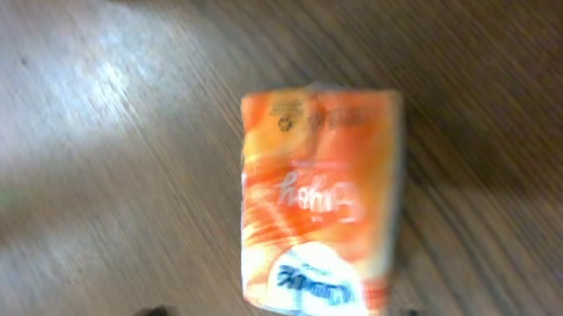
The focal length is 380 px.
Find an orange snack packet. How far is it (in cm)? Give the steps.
Location: (322, 133)
Edge pixels: (242, 206), (397, 206)
Apparent size = 397 - 242 = 155 px
Actual size: about 5.2 cm
Depth = focal length * actual size / apparent size = 380 * 5.2 / 155 = 12.7 cm
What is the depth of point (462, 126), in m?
0.12
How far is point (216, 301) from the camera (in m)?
0.18
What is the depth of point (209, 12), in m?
0.17
